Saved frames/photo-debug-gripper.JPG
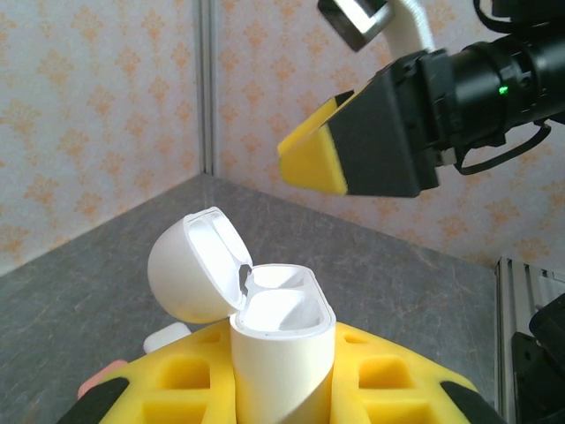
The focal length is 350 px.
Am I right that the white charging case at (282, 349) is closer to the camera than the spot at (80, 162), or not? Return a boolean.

True

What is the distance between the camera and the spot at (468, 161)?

64.5 cm.

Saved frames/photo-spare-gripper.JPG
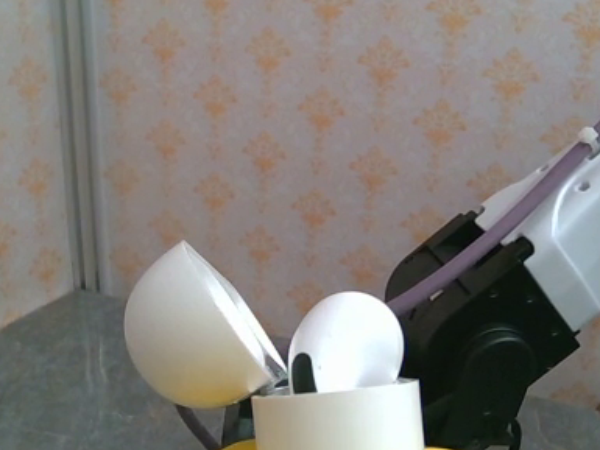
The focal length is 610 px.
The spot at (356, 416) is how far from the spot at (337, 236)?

70.7 cm.

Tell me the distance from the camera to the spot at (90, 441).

56.9 cm.

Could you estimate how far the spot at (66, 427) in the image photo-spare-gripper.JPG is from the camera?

58.6 cm.

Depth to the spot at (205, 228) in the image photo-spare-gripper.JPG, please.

84.1 cm.

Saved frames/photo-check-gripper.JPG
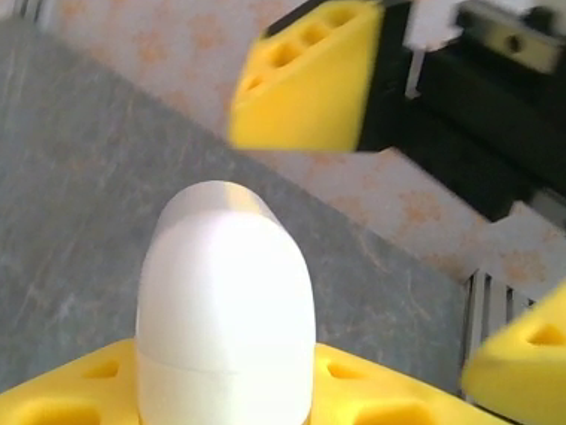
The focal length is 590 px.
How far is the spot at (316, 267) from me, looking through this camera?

64.9 cm.

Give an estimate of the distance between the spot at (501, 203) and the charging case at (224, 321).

16.3 cm.

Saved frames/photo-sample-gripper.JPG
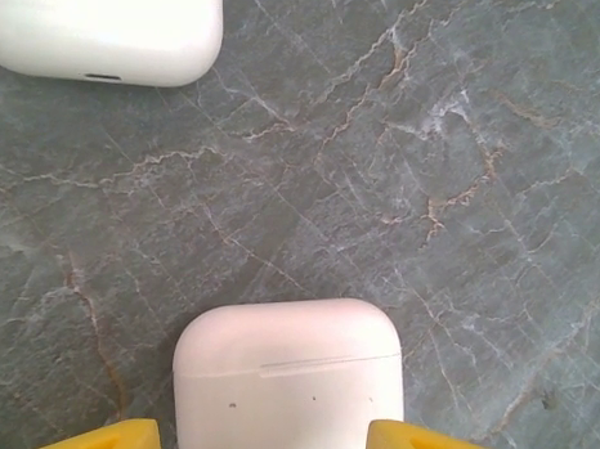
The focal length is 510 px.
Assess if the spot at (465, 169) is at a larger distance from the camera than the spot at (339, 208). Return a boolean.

True

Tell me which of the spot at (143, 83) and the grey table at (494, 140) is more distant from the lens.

The grey table at (494, 140).

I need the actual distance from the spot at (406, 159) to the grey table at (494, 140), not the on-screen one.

3.9 cm.

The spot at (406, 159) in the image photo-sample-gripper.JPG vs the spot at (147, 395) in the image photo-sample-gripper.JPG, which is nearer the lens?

The spot at (147, 395) in the image photo-sample-gripper.JPG.

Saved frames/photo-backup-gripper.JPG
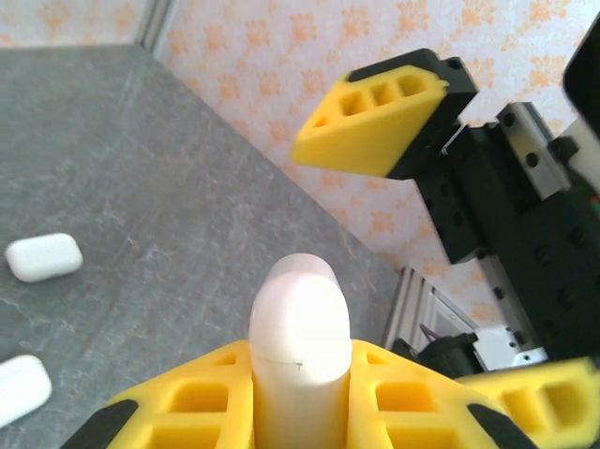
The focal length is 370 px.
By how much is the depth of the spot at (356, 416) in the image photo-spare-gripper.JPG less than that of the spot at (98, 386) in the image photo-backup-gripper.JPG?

26.3 cm.

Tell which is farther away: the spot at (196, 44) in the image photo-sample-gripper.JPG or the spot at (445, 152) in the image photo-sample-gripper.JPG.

The spot at (445, 152) in the image photo-sample-gripper.JPG.

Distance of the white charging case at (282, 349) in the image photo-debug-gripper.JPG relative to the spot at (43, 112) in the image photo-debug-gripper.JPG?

64.9 cm.

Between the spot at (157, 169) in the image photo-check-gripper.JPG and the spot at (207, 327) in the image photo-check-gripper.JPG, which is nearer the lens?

The spot at (207, 327) in the image photo-check-gripper.JPG.

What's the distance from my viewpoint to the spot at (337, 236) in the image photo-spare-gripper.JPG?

77.2 cm.

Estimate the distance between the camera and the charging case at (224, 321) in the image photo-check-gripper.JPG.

6.1 cm.

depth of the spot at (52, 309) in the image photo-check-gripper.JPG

45.9 cm.

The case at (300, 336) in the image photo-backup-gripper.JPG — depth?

6.9 cm.

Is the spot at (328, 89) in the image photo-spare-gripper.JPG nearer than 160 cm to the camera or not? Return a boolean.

True

